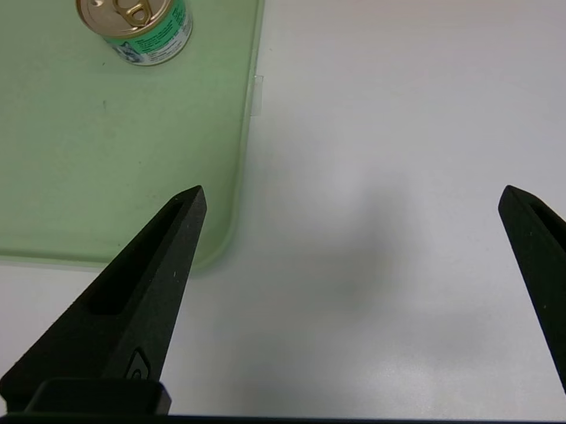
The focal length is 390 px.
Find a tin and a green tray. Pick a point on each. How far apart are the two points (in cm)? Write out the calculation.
Tin: pixel (142, 27), depth ~ 24.3 cm
Green tray: pixel (80, 133), depth ~ 26.7 cm
Difference across the image ~ 8.3 cm
Depth difference = 26.7 - 24.3 = 2.4 cm
Total distance = sqrt(difference across the image**2 + depth difference**2) = sqrt(8.3**2 + 2.4**2) = 8.6 cm
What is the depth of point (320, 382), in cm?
22.0
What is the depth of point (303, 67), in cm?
27.7
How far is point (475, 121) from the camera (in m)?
0.260
